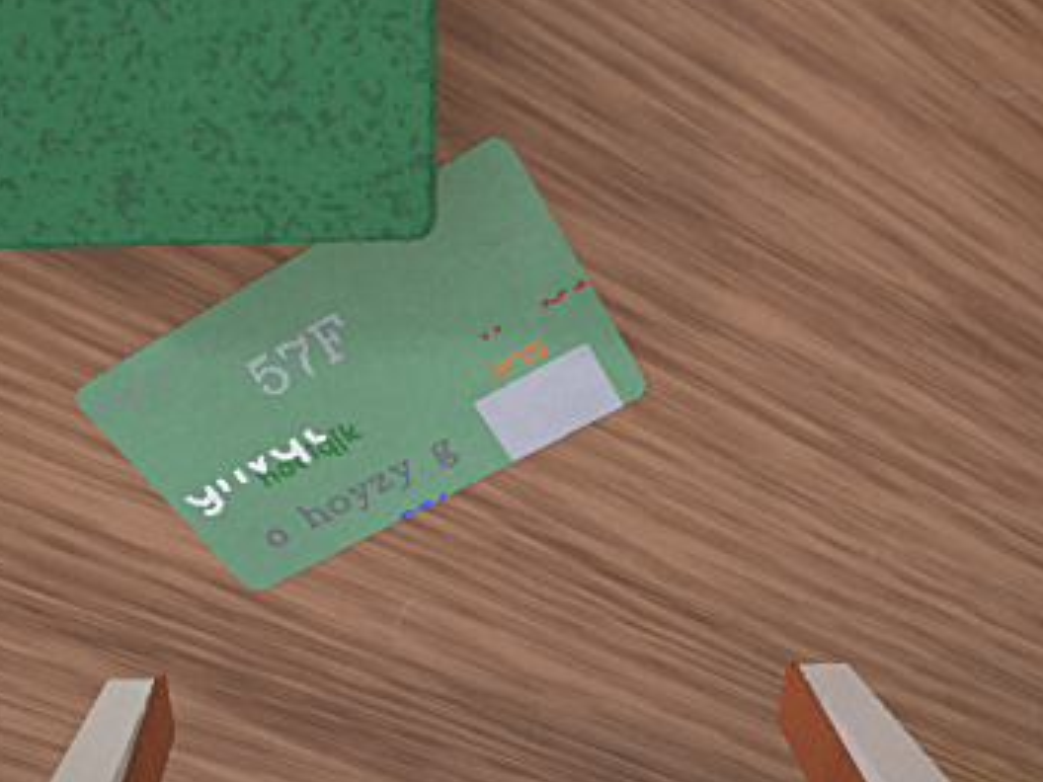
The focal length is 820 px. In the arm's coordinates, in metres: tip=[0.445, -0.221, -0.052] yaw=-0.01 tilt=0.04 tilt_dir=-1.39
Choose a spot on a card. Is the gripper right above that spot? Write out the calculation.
Card: at (368, 377)
Where the gripper would land: (457, 537)
Gap right in the picture ≈ -0.016 m
Gap up in the picture ≈ 0.036 m
Picture right, in the arm's axes = (cos(yaw), sin(yaw)) = (cos(-0.01), sin(-0.01)) = (1.000, -0.010)
Picture up, in the arm's axes = (-sin(yaw), cos(yaw)) = (0.010, 1.000)
Move = gap right * picture right + gap up * picture up = -0.016 * (1.000, -0.010) + 0.036 * (0.010, 1.000) = (-0.016, 0.036) m
Goal = tip + move = (0.445, -0.221) + (-0.016, 0.036) = (0.429, -0.185) m
Distance to move = sqrt((-0.016)^2 + 0.036^2) = 0.039 m
Lined up (within 0.02 m)? 0.039 >= 0.02, so no
